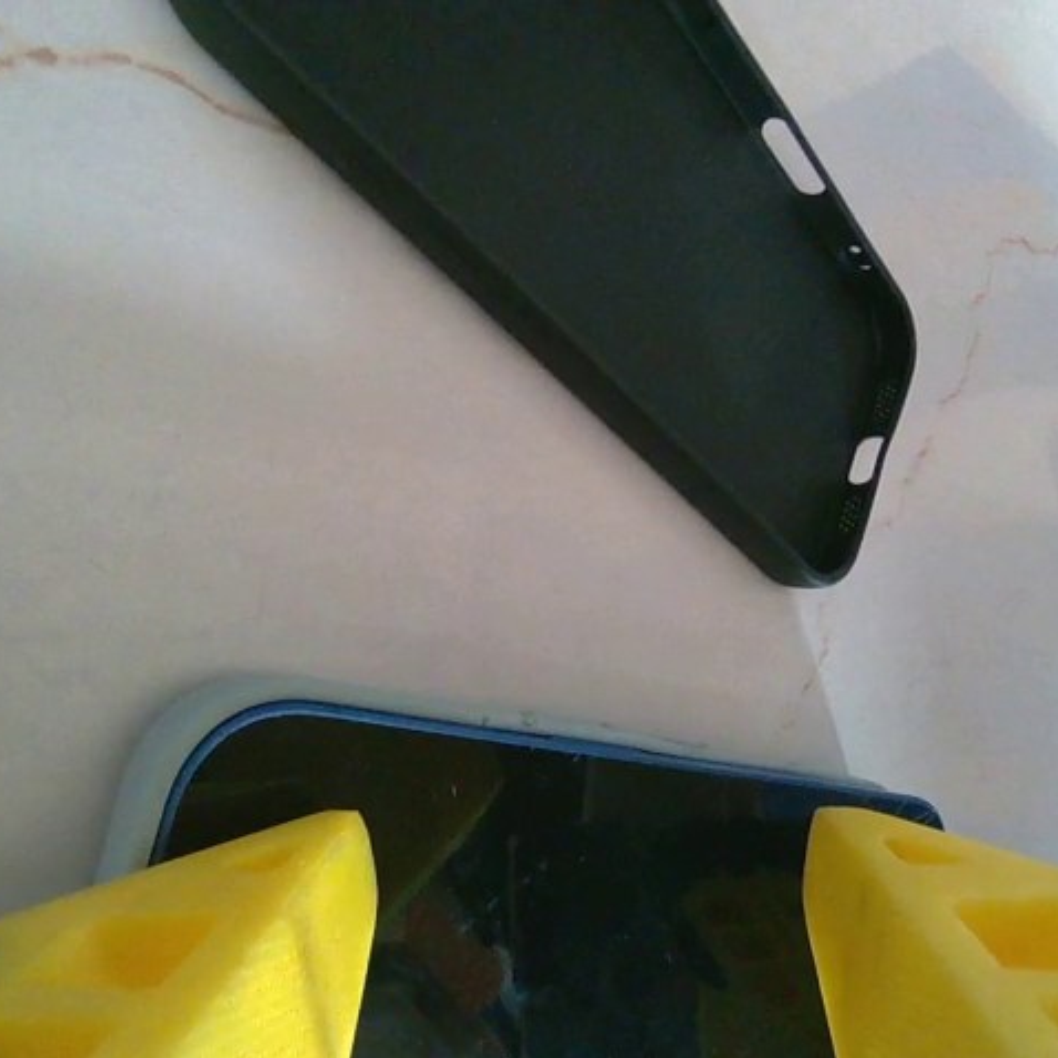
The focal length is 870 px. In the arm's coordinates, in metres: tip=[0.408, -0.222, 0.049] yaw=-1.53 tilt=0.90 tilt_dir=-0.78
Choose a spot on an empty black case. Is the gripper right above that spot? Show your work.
Empty black case: at (594, 244)
Where the gripper would land: (449, 817)
Gap right in the image ~ 0.026 m
Gap up in the image ~ 0.085 m
Image right, in the arm's axes = (cos(yaw), sin(yaw)) = (cos(-1.53), sin(-1.53)) = (0.041, -0.999)
Image up, in the arm's axes = (-sin(yaw), cos(yaw)) = (0.999, 0.041)
Move = gap right * image right + gap up * image up = 0.026 * (0.041, -0.999) + 0.085 * (0.999, 0.041) = (0.086, -0.022) m
Target = tip + move = (0.408, -0.222) + (0.086, -0.022) = (0.494, -0.244) m
Distance to move = sqrt(0.086**2 + (-0.022)**2) = 0.089 m
Lined up (within 0.02 m)? 0.089 >= 0.02, so no
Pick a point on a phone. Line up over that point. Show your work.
Phone: at (572, 884)
Where the gripper would land: (449, 817)
Gap right in the image ~ 0.022 m
Gap up in the image ~ -0.013 m
Image right, in the arm's axes = (cos(yaw), sin(yaw)) = (cos(-1.53), sin(-1.53)) = (0.041, -0.999)
Image up, in the arm's axes = (-sin(yaw), cos(yaw)) = (0.999, 0.041)
Move = gap right * image right + gap up * image up = 0.022 * (0.041, -0.999) + (-0.013) * (0.999, 0.041) = (-0.012, -0.023) m
Target = tip + move = (0.408, -0.222) + (-0.012, -0.023) = (0.396, -0.245) m
Distance to move = sqrt((-0.012)**2 + (-0.023)**2) = 0.026 m
Lined up before moving (within 0.02 m)? 0.026 >= 0.02, so no
